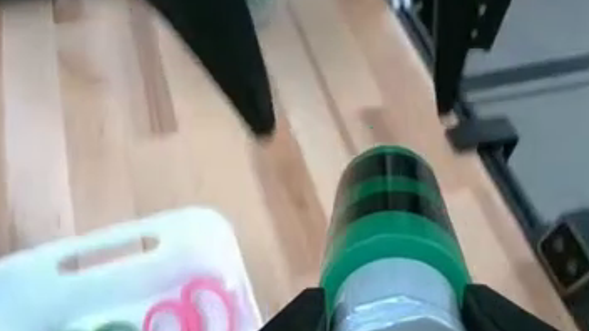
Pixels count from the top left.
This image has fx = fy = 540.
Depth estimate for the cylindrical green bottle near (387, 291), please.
9 cm.
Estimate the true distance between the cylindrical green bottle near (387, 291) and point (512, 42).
189 cm.
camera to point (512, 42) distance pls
179 cm.
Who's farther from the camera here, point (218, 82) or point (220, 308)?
Point (220, 308).
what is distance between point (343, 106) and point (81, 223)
23 cm.
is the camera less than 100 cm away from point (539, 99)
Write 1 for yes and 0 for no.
0
